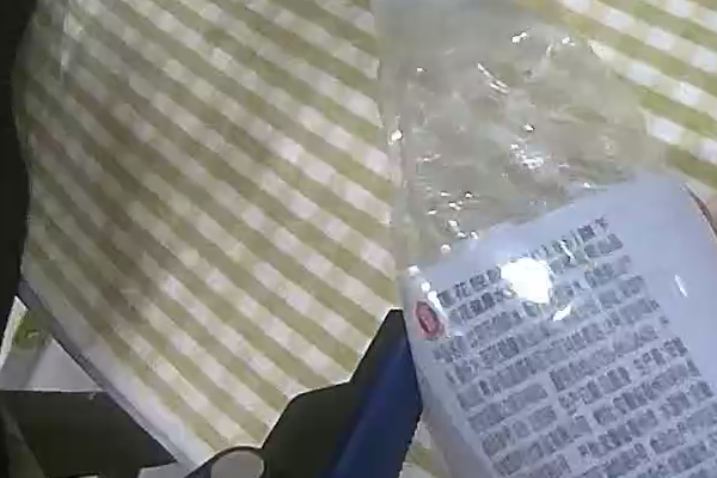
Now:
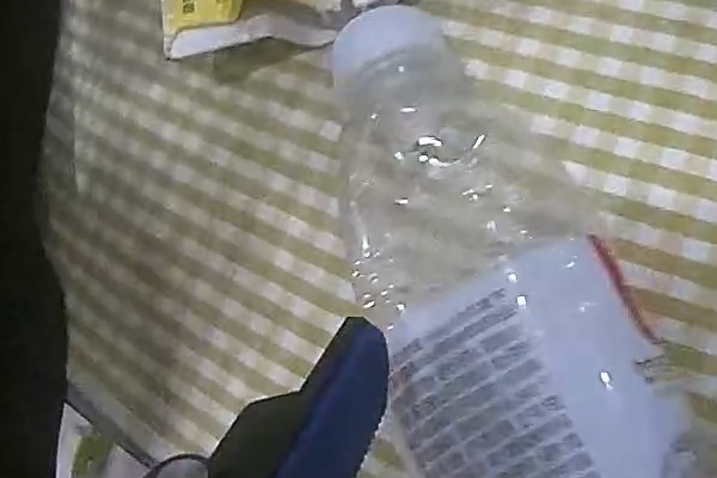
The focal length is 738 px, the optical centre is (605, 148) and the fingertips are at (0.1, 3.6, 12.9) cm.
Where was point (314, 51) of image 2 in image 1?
out of view
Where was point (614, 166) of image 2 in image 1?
[648, 149]
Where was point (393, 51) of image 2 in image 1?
out of view
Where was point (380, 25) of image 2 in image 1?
out of view
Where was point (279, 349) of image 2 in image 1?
[252, 280]
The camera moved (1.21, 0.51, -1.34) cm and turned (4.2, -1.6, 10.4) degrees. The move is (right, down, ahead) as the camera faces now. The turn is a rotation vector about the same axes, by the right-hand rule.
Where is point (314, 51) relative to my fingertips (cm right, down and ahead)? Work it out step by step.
In image 1: out of view, so can't triangulate
Depth by eye ≈ 18.7 cm
Right of the camera ≈ -7.8 cm
Down from the camera ≈ -2.6 cm
Offset = (right, down, depth) - fingertips = (-7.8, -2.6, 18.7) - (0.1, 3.6, 12.9) = (-7.9, -6.2, 5.8) cm
Would closing now pinch that exact spot? no
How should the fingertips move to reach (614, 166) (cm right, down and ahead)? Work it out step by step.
In image 1: (648, 149)
Lens distortion: small
With the camera's turn undone = (648, 149) rotated by (-4.2, 1.6, -10.4) degrees = (673, 193)
Disparity in x = 673 - 614 = 59 px
Pixels from centre = 673 - 605 = 68 px
Depth = (focal length · move right - pixels from centre · move ahead) / disparity = (738 · 1.21 - 68 · (-1.34)) / 59 = (892.98 - (-91.12)) / 59 = 984.1 / 59 = 16.7 cm
Right of the camera = (x - centre x) · depth / focal length = (614 - 605) · 16.7 / 738 = 0.2 cm
Down from the camera = (y - centre y) · depth / focal length = (166 - 148) · 16.7 / 738 = 0.4 cm
Offset = (right, down, depth) - fingertips = (0.2, 0.4, 16.7) - (0.1, 3.6, 12.9) = (0.1, -3.2, 3.8) cm
Would closing now pinch that exact spot? no
